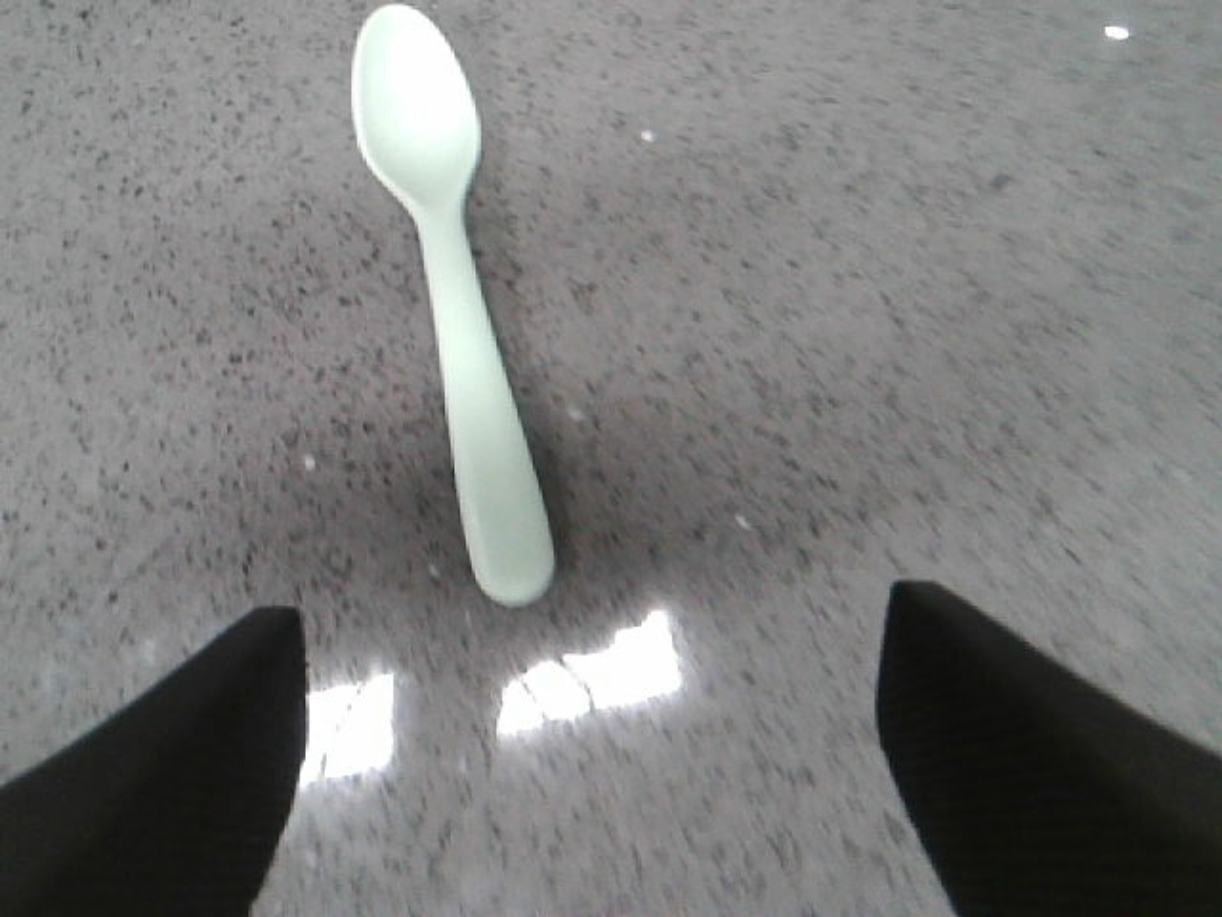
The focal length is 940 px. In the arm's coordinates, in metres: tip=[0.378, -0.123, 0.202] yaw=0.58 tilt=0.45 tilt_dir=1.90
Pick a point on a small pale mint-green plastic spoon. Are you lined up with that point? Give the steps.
Small pale mint-green plastic spoon: pixel (413, 106)
Where the gripper would land: (520, 557)
Gap right in the picture: about -0.031 m
Gap up in the picture: about 0.121 m
Picture right, in the arm's axes = (cos(yaw), sin(yaw)) = (cos(0.58), sin(0.58)) = (0.836, 0.548)
Picture up, in the arm's axes = (-sin(yaw), cos(yaw)) = (-0.548, 0.836)
Move = gap right * picture right + gap up * picture up = -0.031 * (0.836, 0.548) + 0.121 * (-0.548, 0.836) = (-0.092, 0.084) m
New position = tip + move = (0.378, -0.123) + (-0.092, 0.084) = (0.286, -0.039) m
Length of the move = sqrt((-0.092)^2 + 0.084^2) = 0.125 m
Lined up (within 0.02 m)? 0.125 >= 0.02, so no
